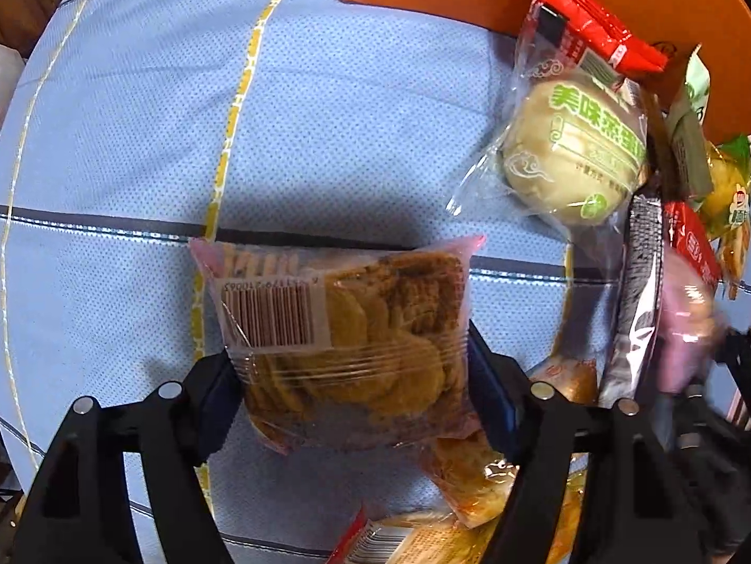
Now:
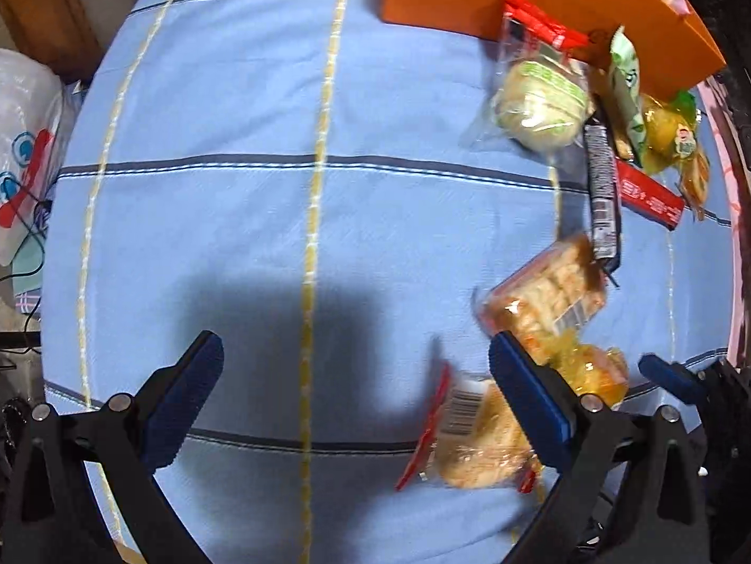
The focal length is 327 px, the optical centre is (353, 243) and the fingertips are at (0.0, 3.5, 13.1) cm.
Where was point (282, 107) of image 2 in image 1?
[173, 144]
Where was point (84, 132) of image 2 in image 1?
out of view
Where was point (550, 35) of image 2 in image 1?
[604, 42]
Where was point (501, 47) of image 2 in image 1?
[522, 48]
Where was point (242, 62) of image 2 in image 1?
[142, 72]
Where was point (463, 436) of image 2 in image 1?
out of view
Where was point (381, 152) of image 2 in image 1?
[301, 224]
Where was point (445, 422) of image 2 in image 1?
[356, 555]
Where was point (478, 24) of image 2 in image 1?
[489, 8]
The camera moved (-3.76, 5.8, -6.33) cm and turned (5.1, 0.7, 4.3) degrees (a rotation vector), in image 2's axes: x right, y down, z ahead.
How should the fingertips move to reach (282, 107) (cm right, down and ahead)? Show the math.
Match in image 1: (173, 144)
Lens distortion: too large to triangulate
Depth by eye ≈ 18.6 cm
Right of the camera ≈ -4.4 cm
Down from the camera ≈ -8.4 cm
Offset = (right, down, depth) − fingertips = (-4.4, -8.4, 18.6) − (0.0, 3.5, 13.1) = (-4.4, -11.9, 5.5) cm
Is that point where the fingertips would close? no
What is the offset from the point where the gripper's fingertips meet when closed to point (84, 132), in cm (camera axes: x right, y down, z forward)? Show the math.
Match in image 1: out of view, so can't triangulate
Depth by eye ≈ 17.4 cm
Right of the camera ≈ -20.5 cm
Down from the camera ≈ -8.4 cm
Offset = (right, down, depth) − fingertips = (-20.5, -8.4, 17.4) − (0.0, 3.5, 13.1) = (-20.5, -11.9, 4.3) cm
Is that point where the fingertips would close? no
